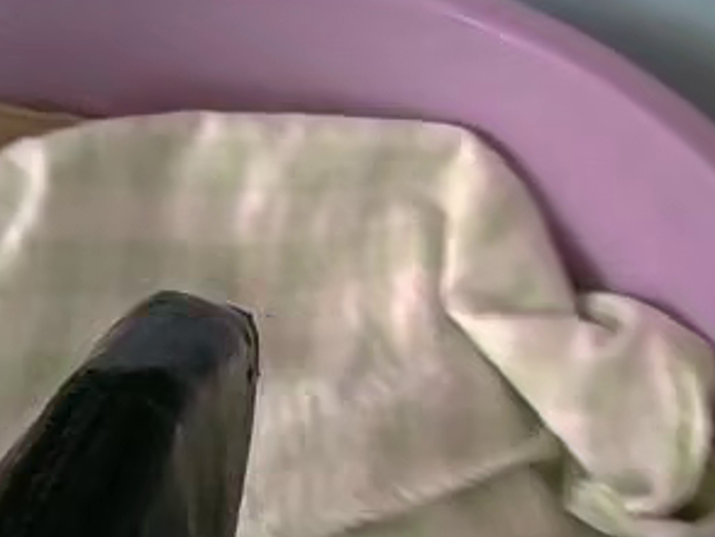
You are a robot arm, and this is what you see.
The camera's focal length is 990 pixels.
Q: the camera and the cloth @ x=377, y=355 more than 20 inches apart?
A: No.
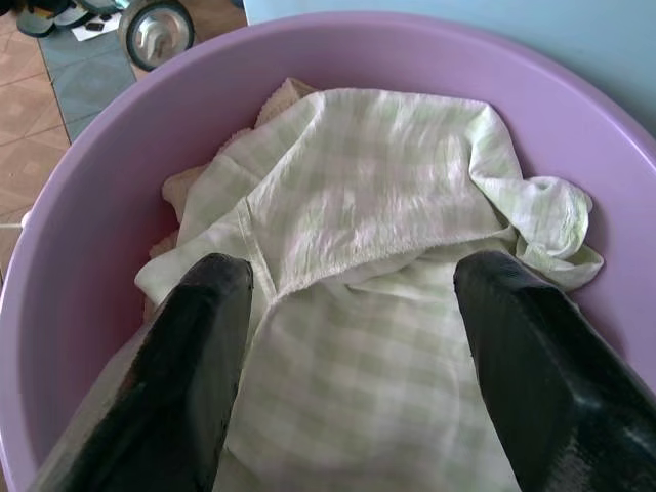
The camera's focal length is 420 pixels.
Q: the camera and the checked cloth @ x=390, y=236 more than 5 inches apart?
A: Yes.
